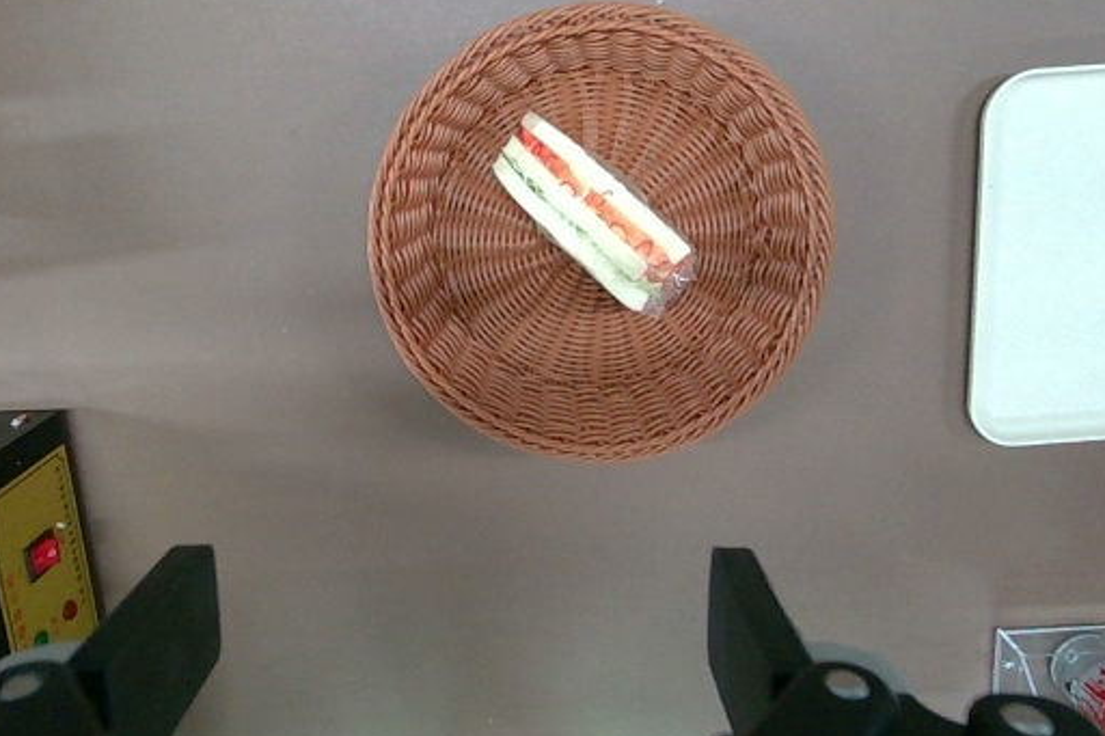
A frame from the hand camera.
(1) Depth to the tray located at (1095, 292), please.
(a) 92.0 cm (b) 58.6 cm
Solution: (b) 58.6 cm
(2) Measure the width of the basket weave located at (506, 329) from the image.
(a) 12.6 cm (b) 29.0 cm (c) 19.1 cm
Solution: (b) 29.0 cm
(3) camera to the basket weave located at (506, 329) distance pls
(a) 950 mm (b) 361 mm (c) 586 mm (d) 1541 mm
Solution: (c) 586 mm
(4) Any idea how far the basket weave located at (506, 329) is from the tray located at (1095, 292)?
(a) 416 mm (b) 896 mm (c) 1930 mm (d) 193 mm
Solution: (a) 416 mm
